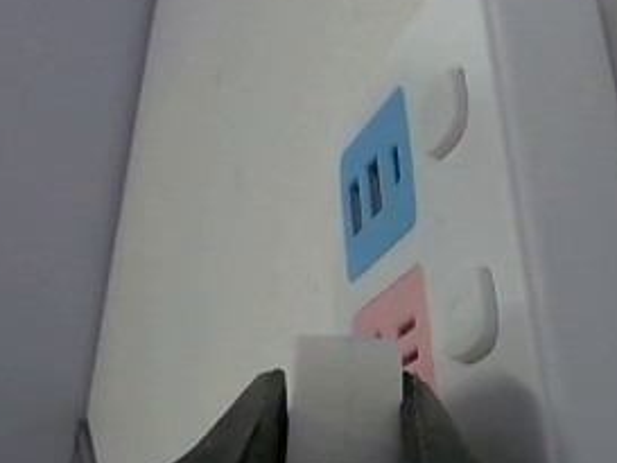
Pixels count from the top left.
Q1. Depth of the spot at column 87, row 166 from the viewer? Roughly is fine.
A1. roughly 69 centimeters

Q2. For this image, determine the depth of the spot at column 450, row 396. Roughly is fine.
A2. roughly 15 centimeters

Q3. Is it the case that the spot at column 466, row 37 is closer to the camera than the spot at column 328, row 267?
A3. yes

